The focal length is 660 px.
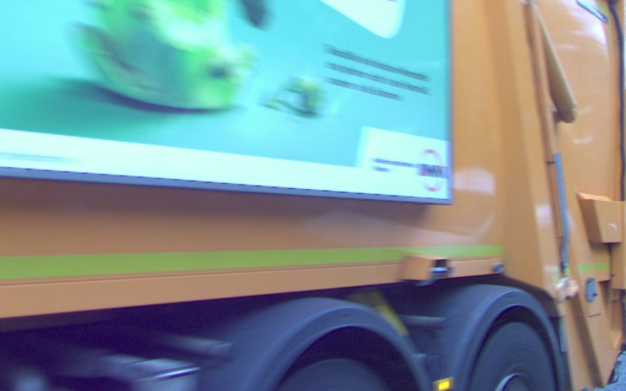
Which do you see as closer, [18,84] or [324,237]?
[18,84]

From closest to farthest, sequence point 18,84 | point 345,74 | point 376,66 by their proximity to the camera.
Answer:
point 18,84
point 345,74
point 376,66

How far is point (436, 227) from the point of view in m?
2.91

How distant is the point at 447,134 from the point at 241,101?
1.19 m

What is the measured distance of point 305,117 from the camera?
1783mm

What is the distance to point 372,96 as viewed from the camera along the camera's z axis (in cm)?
239

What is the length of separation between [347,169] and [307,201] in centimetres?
16

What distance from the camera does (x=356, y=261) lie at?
256cm

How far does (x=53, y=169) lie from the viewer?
47.5 inches

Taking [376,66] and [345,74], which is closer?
[345,74]

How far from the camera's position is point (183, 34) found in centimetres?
172

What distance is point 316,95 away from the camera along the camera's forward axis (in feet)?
6.17

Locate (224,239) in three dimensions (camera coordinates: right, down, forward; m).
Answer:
(-0.26, 0.12, 1.96)

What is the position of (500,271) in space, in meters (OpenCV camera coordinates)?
(0.95, 0.39, 3.65)

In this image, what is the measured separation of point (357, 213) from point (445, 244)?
19.4 inches

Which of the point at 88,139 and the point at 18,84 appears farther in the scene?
the point at 88,139

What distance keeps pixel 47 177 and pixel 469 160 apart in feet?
7.47

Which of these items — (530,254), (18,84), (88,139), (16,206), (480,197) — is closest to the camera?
(18,84)

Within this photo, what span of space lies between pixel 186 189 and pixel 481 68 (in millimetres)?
2035

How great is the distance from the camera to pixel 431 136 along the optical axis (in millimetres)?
2747

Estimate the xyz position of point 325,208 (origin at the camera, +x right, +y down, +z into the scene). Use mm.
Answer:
(39, 42, 2272)

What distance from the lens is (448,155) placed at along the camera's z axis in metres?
2.82

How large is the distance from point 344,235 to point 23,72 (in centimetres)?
153
